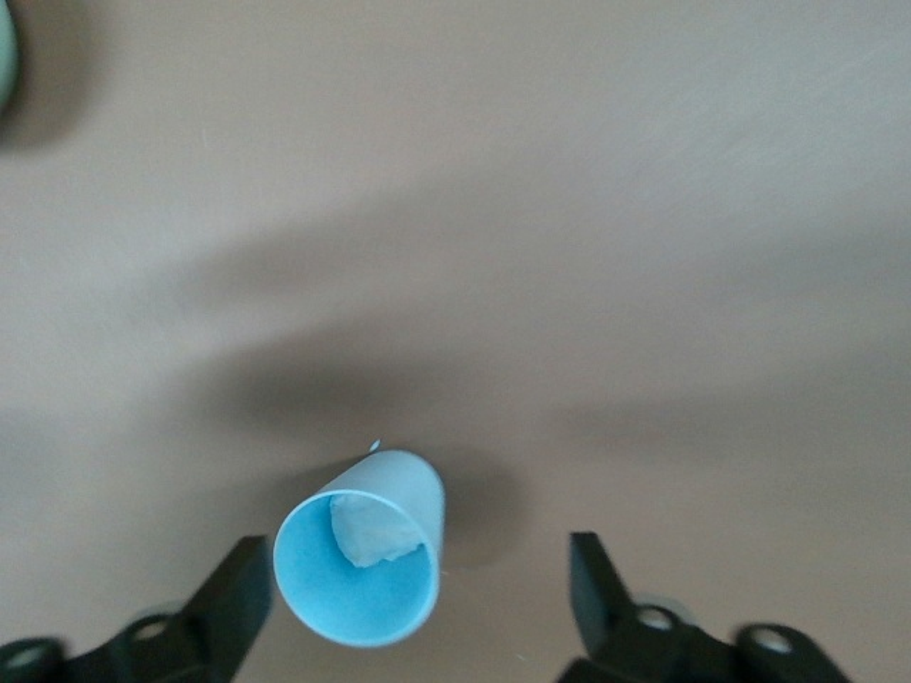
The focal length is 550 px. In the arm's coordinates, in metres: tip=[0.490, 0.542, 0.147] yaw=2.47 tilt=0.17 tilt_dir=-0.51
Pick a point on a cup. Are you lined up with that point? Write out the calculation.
Cup: pixel (356, 618)
Going straight down, the gripper lands at: (478, 419)
Error right in the picture ≈ -0.044 m
Error up in the picture ≈ -0.071 m
Picture right, in the arm's axes = (cos(yaw), sin(yaw)) = (cos(2.47), sin(2.47)) = (-0.783, 0.622)
Picture up, in the arm's axes = (-sin(yaw), cos(yaw)) = (-0.622, -0.783)
Move = error right × picture right + error up × picture up = -0.044 × (-0.783, 0.622) + (-0.071) × (-0.622, -0.783) = (0.079, 0.028) m
Goal = tip + move = (0.490, 0.542) + (0.079, 0.028) = (0.569, 0.570) m
Distance to move = √(0.079² + 0.028²) = 0.084 m
Lined up (within 0.02 m)? 0.084 ≥ 0.02, so no
